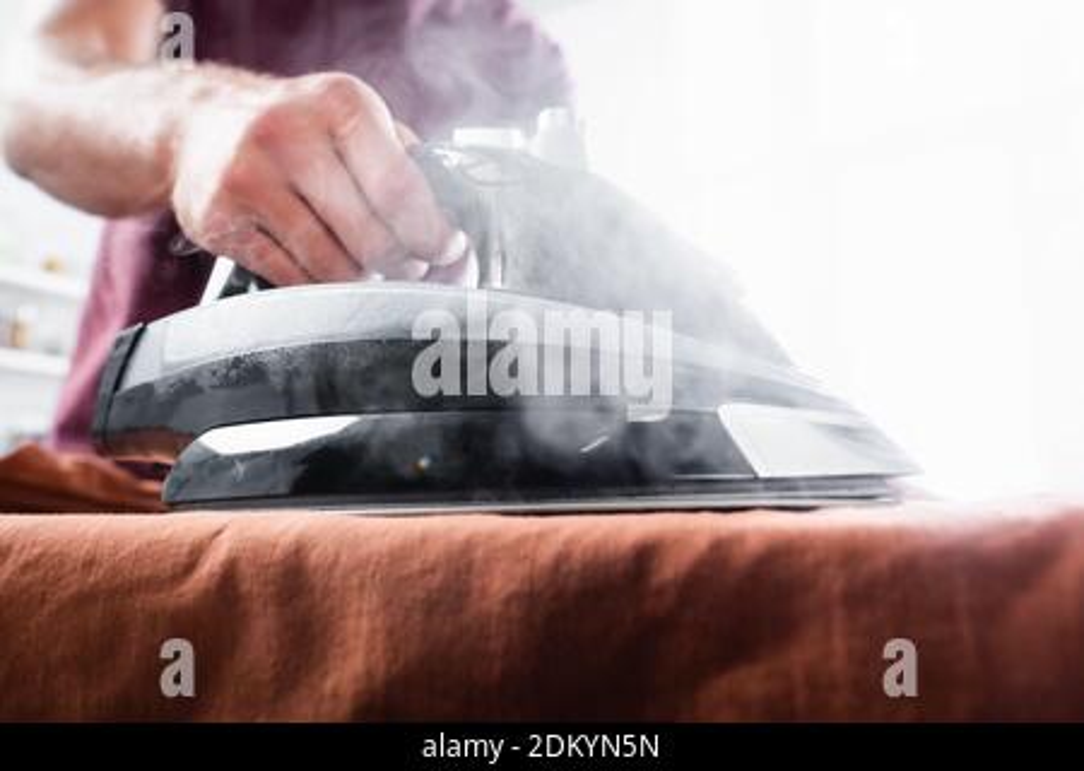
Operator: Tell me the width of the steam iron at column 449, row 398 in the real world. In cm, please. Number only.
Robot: 12.3
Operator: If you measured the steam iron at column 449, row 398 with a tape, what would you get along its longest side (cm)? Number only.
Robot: 27.0
